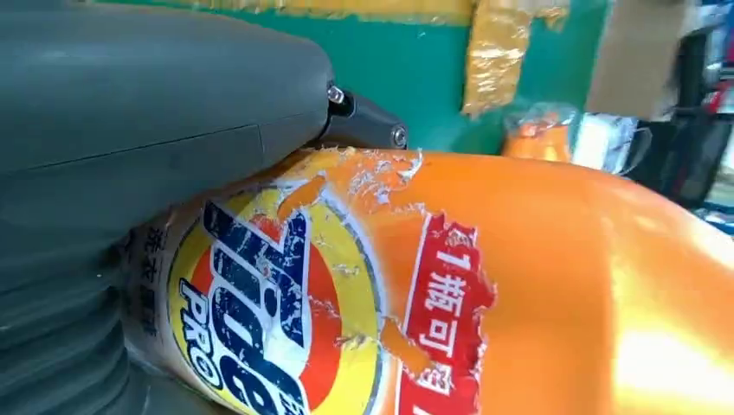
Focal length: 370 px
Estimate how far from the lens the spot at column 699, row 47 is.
about 653 mm
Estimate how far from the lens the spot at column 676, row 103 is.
about 715 mm
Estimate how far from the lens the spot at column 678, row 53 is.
about 678 mm
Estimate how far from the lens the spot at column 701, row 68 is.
about 664 mm
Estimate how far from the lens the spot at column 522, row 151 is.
about 534 mm
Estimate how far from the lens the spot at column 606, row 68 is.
about 733 mm
